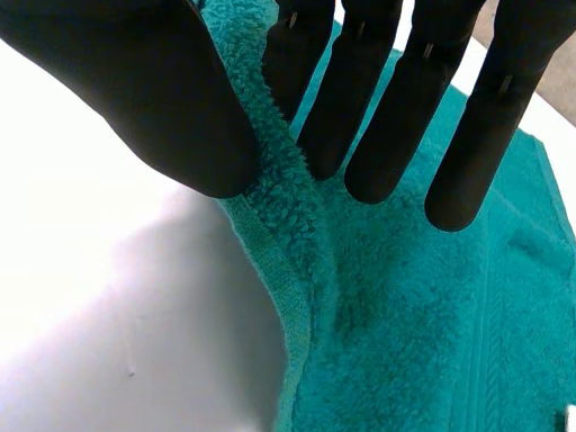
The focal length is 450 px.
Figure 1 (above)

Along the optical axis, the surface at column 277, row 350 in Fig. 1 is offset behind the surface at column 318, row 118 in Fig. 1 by 2.6 centimetres.
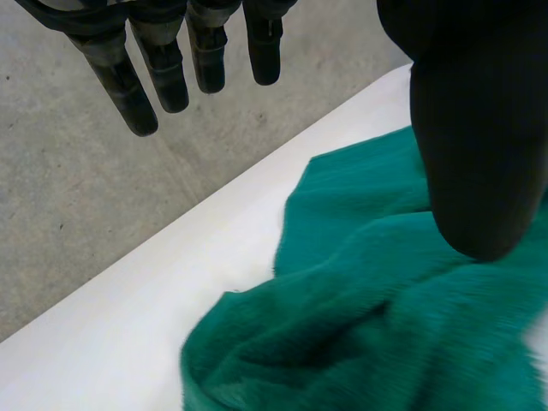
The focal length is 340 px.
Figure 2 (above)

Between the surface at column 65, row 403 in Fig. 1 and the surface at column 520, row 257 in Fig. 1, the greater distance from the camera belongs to the surface at column 520, row 257 in Fig. 1.
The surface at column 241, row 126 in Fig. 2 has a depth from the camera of 68.8 centimetres.
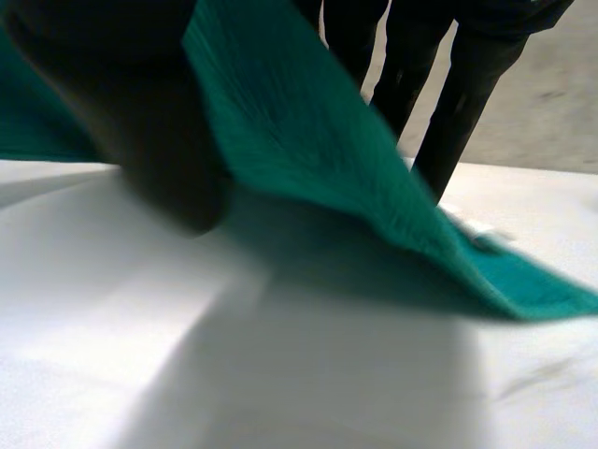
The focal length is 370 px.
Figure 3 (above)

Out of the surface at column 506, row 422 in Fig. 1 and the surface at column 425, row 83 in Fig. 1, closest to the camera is the surface at column 425, row 83 in Fig. 1.
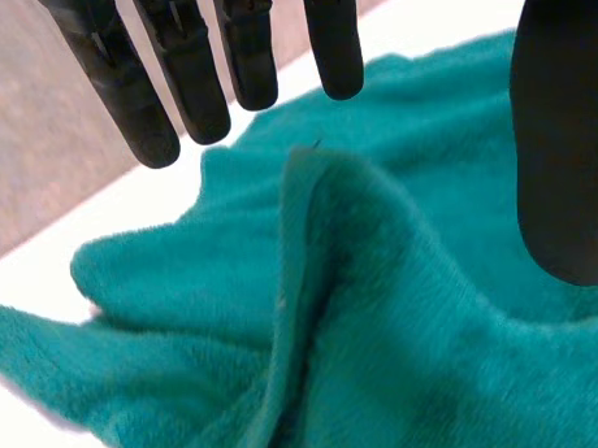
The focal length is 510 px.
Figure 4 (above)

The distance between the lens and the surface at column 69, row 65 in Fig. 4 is 58.0 centimetres.
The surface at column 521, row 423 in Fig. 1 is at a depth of 17.4 centimetres.
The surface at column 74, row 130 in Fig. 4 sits 59.7 centimetres from the camera.
